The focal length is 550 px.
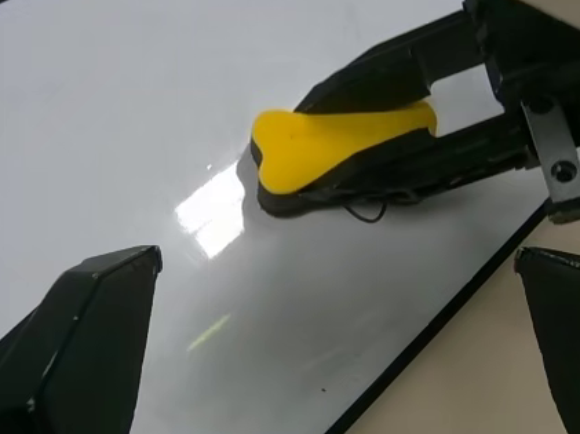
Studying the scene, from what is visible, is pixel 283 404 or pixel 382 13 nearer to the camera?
pixel 283 404

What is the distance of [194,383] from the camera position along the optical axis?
170 mm

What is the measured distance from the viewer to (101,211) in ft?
0.59

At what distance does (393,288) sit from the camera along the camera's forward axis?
195 millimetres

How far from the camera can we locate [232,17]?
22.0cm

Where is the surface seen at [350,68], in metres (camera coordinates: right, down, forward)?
(0.020, -0.049, 0.179)

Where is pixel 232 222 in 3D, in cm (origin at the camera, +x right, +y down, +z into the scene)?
(-2.0, 0.2, 19.1)

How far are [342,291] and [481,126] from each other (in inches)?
2.87

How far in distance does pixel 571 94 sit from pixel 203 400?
0.14 m

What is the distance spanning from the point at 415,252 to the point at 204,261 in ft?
0.26

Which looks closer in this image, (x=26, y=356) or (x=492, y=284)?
(x=26, y=356)

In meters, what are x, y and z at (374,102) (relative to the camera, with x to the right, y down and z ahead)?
(0.029, -0.040, 0.189)

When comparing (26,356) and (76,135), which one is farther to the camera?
(76,135)

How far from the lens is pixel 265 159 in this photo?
18.1 cm

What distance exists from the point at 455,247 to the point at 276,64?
100mm

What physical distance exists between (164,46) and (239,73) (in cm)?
3.0

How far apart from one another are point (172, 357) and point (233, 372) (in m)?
0.02

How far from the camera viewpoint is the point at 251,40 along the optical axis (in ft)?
0.72

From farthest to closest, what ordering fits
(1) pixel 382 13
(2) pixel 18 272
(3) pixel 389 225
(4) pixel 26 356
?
(1) pixel 382 13 → (3) pixel 389 225 → (2) pixel 18 272 → (4) pixel 26 356

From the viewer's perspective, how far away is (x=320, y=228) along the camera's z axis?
0.648ft

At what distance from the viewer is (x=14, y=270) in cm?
16.8

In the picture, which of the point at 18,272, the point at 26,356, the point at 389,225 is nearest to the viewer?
the point at 26,356

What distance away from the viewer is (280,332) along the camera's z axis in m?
0.18
